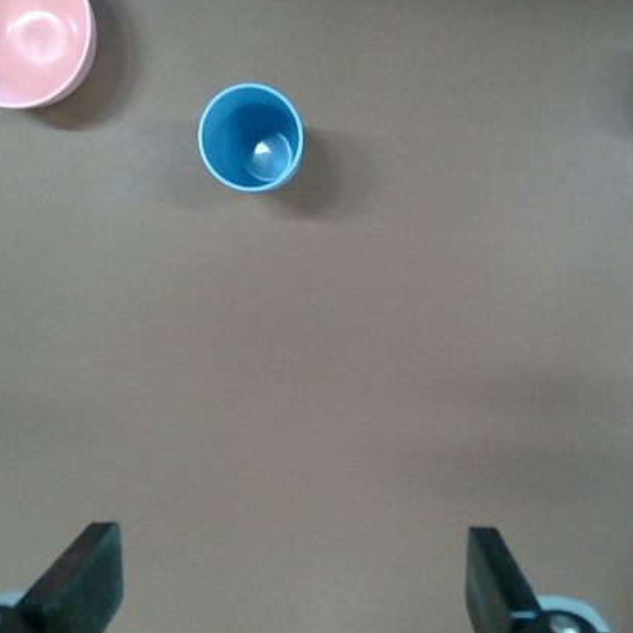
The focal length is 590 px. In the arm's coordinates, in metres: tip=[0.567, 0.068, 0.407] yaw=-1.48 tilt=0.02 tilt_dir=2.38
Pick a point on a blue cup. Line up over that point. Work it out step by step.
Blue cup: at (251, 133)
Spot straight below the gripper: (330, 332)
Offset right in the picture ≈ -0.068 m
Offset up in the picture ≈ 0.187 m
Picture right, in the arm's axes = (cos(yaw), sin(yaw)) = (cos(-1.48), sin(-1.48)) = (0.091, -0.996)
Picture up, in the arm's axes = (-sin(yaw), cos(yaw)) = (0.996, 0.091)
Move = offset right × picture right + offset up × picture up = -0.068 × (0.091, -0.996) + 0.187 × (0.996, 0.091) = (0.180, 0.085) m
Goal = tip + move = (0.567, 0.068) + (0.180, 0.085) = (0.747, 0.153) m
Distance to move = √(0.180² + 0.085²) = 0.199 m
Lined up before the move (within 0.02 m)? 0.199 ≥ 0.02, so no
